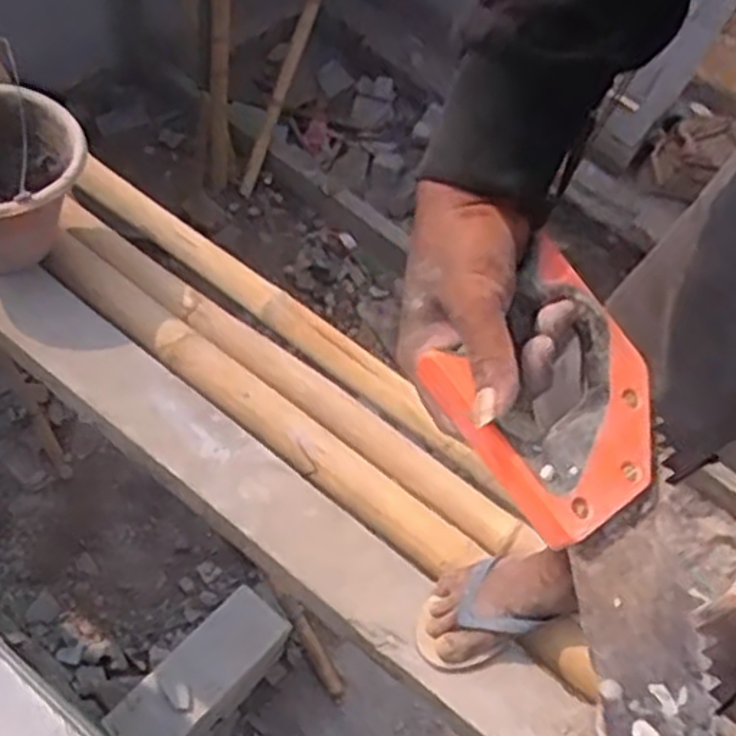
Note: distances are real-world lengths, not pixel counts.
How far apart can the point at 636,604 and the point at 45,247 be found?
1.072 meters

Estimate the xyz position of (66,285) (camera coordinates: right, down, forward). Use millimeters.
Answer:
(-448, -121, 1293)

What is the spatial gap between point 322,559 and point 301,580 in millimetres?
40

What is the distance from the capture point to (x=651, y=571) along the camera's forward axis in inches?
18.55

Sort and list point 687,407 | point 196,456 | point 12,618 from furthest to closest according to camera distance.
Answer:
point 12,618 > point 196,456 > point 687,407

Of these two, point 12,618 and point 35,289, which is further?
point 12,618

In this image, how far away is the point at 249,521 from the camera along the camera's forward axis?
114.6cm

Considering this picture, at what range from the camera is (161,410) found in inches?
46.83

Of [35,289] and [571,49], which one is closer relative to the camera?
[571,49]

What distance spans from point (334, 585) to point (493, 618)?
0.198m

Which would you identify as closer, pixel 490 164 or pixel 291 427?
pixel 490 164

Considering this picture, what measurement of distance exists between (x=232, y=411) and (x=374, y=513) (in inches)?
9.57

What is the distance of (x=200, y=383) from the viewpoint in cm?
124.9

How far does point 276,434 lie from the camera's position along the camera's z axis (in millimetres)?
1227

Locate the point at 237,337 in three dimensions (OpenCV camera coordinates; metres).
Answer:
(-0.195, -0.042, 1.311)

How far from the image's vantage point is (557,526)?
0.455m

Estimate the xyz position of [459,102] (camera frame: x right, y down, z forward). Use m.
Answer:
(0.042, -0.129, 0.472)

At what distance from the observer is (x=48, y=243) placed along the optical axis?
4.233 ft

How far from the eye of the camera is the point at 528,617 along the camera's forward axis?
43.25 inches

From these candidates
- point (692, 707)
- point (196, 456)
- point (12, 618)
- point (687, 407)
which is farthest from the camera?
point (12, 618)

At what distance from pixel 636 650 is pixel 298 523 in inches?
29.50

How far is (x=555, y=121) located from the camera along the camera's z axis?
48.1 cm

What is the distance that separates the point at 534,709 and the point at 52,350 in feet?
2.571
